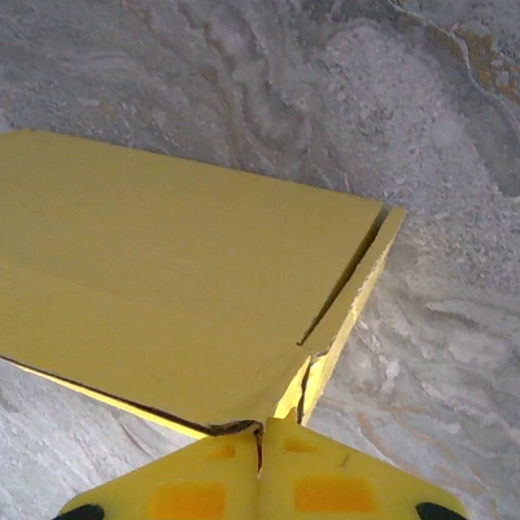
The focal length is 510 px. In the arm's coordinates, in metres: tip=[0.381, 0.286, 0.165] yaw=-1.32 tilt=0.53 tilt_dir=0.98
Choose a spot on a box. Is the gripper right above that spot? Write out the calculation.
Box: pixel (96, 270)
Spot straight below the gripper: (294, 407)
Error right in the picture ≈ -0.059 m
Error up in the picture ≈ 0.031 m
Picture right, in the arm's axes = (cos(yaw), sin(yaw)) = (cos(-1.32), sin(-1.32)) = (0.248, -0.969)
Picture up, in the arm's axes = (-sin(yaw), cos(yaw)) = (0.969, 0.248)
Move = error right × picture right + error up × picture up = -0.059 × (0.248, -0.969) + 0.031 × (0.969, 0.248) = (0.015, 0.065) m
Target = tip + move = (0.381, 0.286) + (0.015, 0.065) = (0.396, 0.351) m
Length of the move = √(0.015² + 0.065²) = 0.067 m
Lined up (within 0.02 m)? 0.067 ≥ 0.02, so no
